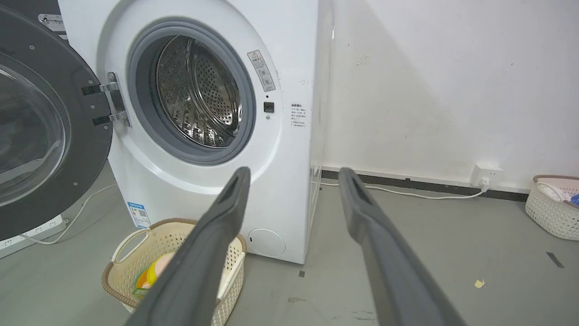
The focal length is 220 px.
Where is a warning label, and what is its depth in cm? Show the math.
Location: (254, 55)
Edge pixels: (252, 51), (271, 90)
Span in pixels = √((271 - 252)² + (90 - 51)²) = 43 px
True span ≈ 8.1 cm
Depth = focal length × true span / span in pixels = 220 × 8.1 / 43 = 41.4 cm
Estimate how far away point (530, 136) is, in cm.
81.1
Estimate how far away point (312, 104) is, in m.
0.431
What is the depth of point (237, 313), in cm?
55.2
